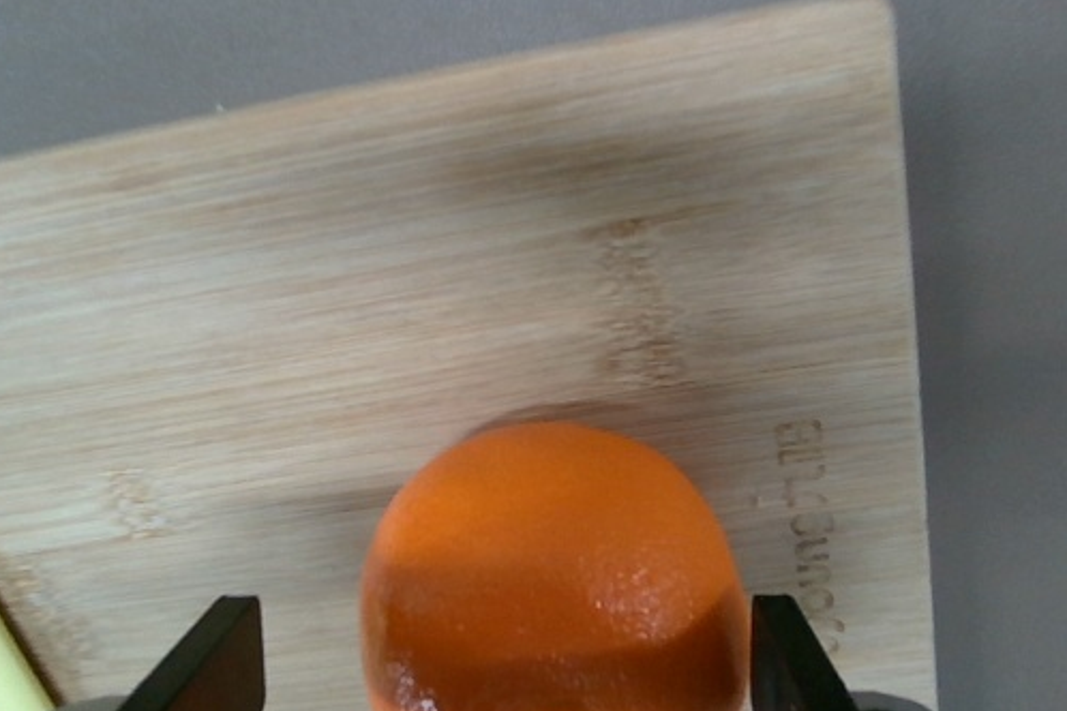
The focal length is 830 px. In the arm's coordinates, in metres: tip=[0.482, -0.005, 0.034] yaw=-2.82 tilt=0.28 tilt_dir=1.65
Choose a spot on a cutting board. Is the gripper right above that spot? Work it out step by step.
Cutting board: pixel (176, 345)
Where the gripper would land: (509, 614)
Error right in the picture ≈ -0.075 m
Error up in the picture ≈ 0.045 m
Picture right, in the arm's axes = (cos(yaw), sin(yaw)) = (cos(-2.82), sin(-2.82)) = (-0.949, -0.316)
Picture up, in the arm's axes = (-sin(yaw), cos(yaw)) = (0.316, -0.949)
Move = error right × picture right + error up × picture up = -0.075 × (-0.949, -0.316) + 0.045 × (0.316, -0.949) = (0.085, -0.019) m
Goal = tip + move = (0.482, -0.005) + (0.085, -0.019) = (0.567, -0.024) m
Distance to move = √(0.085² + (-0.019)²) = 0.087 m
Lined up (within 0.02 m)? 0.087 ≥ 0.02, so no
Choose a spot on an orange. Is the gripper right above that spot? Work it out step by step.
Orange: pixel (551, 600)
Where the gripper would land: (509, 614)
Error right in the picture ≈ 0.011 m
Error up in the picture ≈ 0.024 m
Picture right, in the arm's axes = (cos(yaw), sin(yaw)) = (cos(-2.82), sin(-2.82)) = (-0.949, -0.316)
Picture up, in the arm's axes = (-sin(yaw), cos(yaw)) = (0.316, -0.949)
Move = error right × picture right + error up × picture up = 0.011 × (-0.949, -0.316) + 0.024 × (0.316, -0.949) = (-0.003, -0.026) m
Goal = tip + move = (0.482, -0.005) + (-0.003, -0.026) = (0.479, -0.031) m
Distance to move = √((-0.003)² + (-0.026)²) = 0.026 m
Lined up (within 0.02 m)? 0.026 ≥ 0.02, so no
